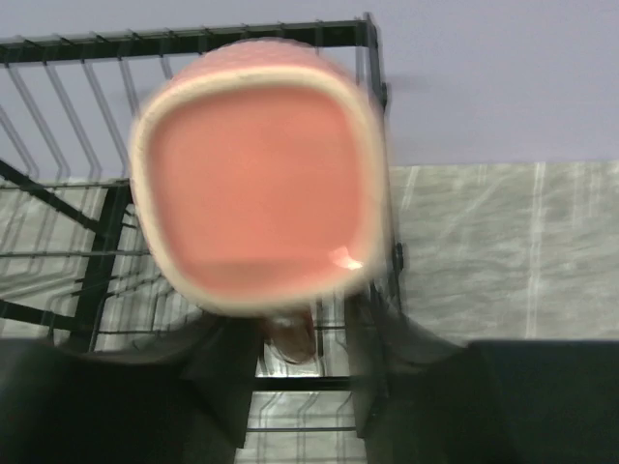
direct distance the spot at column 285, row 284–the spot at column 215, row 357 (centimeters) = 2.2
distance camera to the spot at column 139, row 43 (centimeters) = 22.9
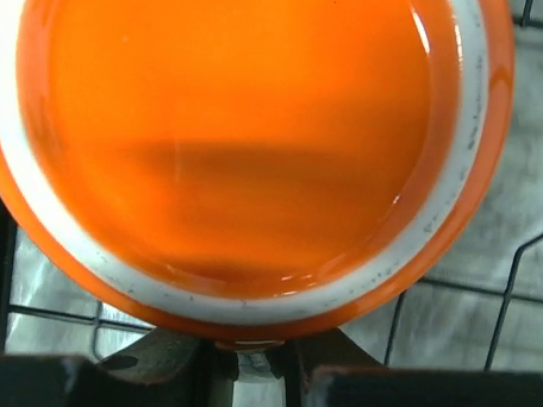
direct distance the spot at column 403, row 263–the spot at column 534, row 107 (centimeters) = 12.2
distance camera to the spot at column 99, row 81 (centimeters) = 8.9
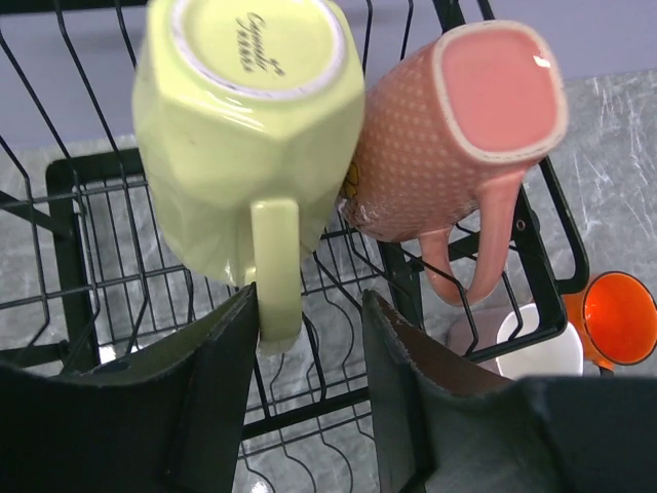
direct distance the spot at column 244, row 171–the spot at column 240, row 139 (centimeters) = 1.0
distance camera to the spot at column 354, row 427 (centimeters) = 39.6
